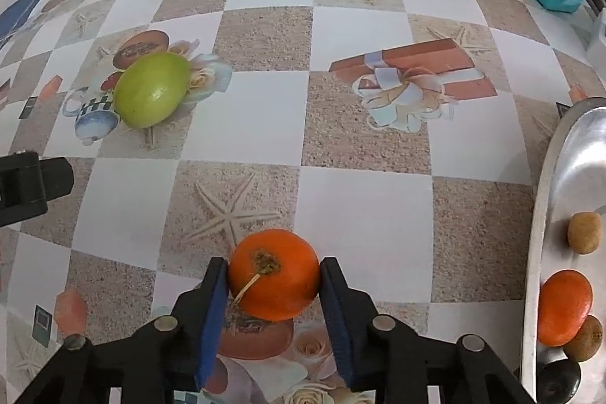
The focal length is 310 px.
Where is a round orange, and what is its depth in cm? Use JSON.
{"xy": [284, 260], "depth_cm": 10.8}
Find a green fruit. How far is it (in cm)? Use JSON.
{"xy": [151, 89], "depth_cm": 14.9}
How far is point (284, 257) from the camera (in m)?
0.108
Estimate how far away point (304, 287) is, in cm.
10.7
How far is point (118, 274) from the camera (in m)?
0.146
